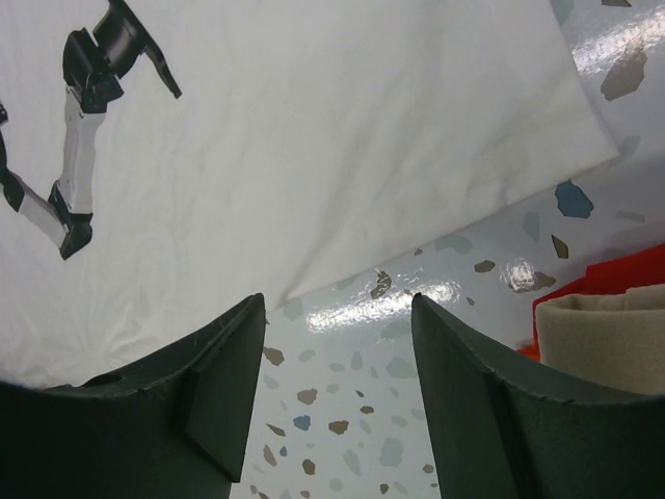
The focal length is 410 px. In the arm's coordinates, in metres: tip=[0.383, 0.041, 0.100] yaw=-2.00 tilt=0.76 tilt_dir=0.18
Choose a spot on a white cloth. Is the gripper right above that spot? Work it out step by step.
White cloth: at (340, 132)
Spot straight below the gripper: (415, 250)
Offset right in the image ~ -0.045 m
Offset up in the image ~ 0.062 m
Image right, in the arm's axes = (cos(yaw), sin(yaw)) = (cos(-2.00), sin(-2.00)) = (-0.416, -0.909)
Image up, in the arm's axes = (-sin(yaw), cos(yaw)) = (0.909, -0.416)
Move = offset right * image right + offset up * image up = -0.045 * (-0.416, -0.909) + 0.062 * (0.909, -0.416) = (0.075, 0.015) m
New position = tip + move = (0.383, 0.041) + (0.075, 0.015) = (0.458, 0.056) m
Distance to move = sqrt(0.075**2 + 0.015**2) = 0.076 m
Lined up (within 0.02 m)? 0.076 >= 0.02, so no
